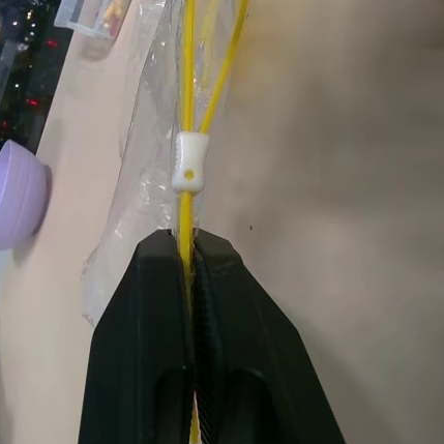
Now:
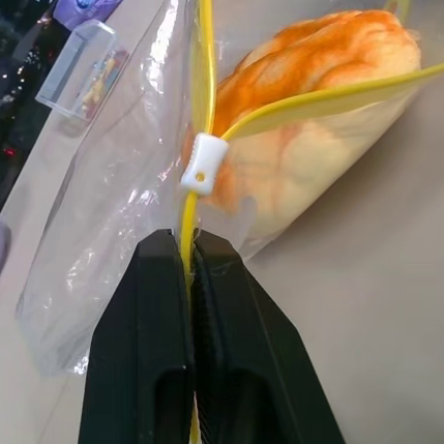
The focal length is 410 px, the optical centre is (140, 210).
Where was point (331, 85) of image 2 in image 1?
out of view
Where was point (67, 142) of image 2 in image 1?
[94, 66]
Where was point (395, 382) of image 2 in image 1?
out of view
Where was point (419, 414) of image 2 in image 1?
out of view
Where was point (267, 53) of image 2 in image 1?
out of view
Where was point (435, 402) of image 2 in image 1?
out of view
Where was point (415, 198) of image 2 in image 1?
out of view
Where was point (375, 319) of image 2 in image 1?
out of view
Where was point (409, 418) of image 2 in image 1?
out of view
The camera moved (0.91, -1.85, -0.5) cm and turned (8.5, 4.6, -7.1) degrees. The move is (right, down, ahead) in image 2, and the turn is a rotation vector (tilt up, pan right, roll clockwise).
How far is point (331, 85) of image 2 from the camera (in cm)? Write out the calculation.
In image 1: out of view, so can't triangulate
Estimated depth ≈ 12.2 cm
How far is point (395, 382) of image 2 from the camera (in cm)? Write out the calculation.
In image 1: out of view, so can't triangulate
Estimated depth ≈ 10.4 cm
